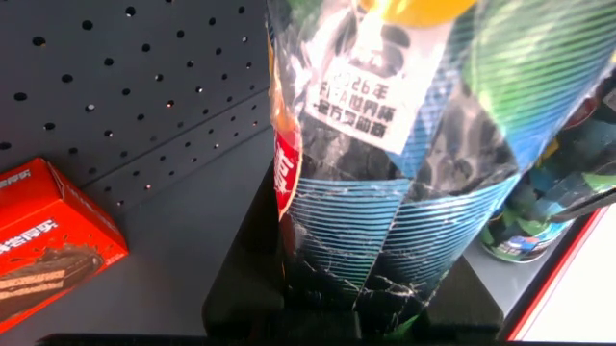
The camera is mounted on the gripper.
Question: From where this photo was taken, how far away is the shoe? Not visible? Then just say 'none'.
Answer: none

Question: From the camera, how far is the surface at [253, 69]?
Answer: Roughly 27.6 cm.

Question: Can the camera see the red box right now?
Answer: Yes.

